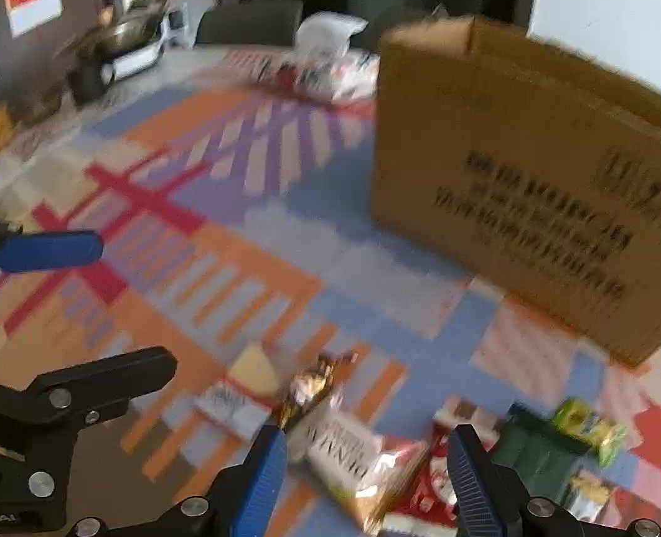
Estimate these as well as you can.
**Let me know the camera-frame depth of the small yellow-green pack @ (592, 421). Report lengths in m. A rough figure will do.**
Approximately 0.16 meters.

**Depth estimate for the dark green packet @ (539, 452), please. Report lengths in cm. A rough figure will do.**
Approximately 15 centimeters.

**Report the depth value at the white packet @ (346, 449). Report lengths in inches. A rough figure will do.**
Approximately 6 inches.

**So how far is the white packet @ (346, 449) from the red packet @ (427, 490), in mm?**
Approximately 41 millimeters.

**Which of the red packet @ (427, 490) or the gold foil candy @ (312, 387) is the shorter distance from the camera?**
The red packet.

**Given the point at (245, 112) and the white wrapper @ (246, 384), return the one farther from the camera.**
The point at (245, 112).

